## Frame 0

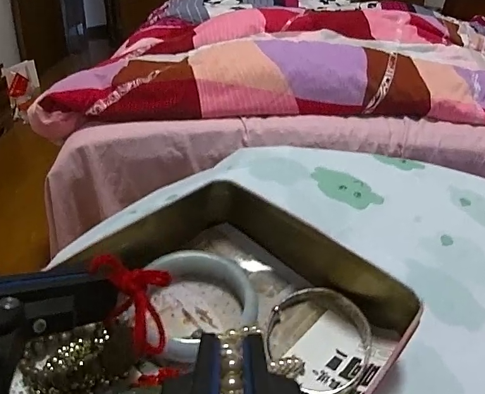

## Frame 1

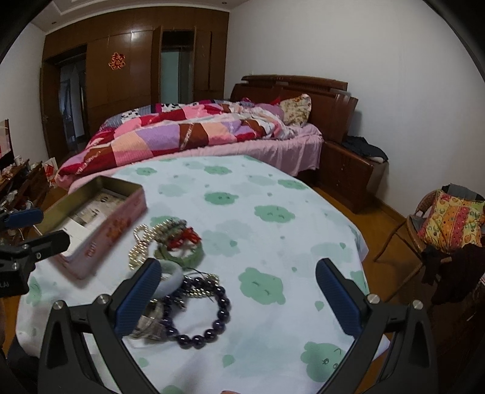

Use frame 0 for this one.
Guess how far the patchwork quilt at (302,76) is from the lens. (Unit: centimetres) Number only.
82.5
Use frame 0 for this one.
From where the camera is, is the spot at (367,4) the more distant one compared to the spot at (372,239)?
Yes
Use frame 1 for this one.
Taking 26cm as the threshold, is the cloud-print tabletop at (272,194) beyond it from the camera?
Yes
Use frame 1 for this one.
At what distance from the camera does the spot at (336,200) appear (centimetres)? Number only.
148.2
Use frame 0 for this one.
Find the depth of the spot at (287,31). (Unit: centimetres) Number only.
101.2
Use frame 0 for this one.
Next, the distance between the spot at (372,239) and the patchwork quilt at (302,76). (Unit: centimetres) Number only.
62.7
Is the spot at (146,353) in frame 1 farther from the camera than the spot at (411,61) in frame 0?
No
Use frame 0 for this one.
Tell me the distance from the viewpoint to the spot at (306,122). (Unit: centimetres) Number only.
81.5
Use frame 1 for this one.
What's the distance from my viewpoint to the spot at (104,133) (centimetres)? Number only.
113.3
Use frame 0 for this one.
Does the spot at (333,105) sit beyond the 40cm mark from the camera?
Yes
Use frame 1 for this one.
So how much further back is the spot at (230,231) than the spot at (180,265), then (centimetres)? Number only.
6.7
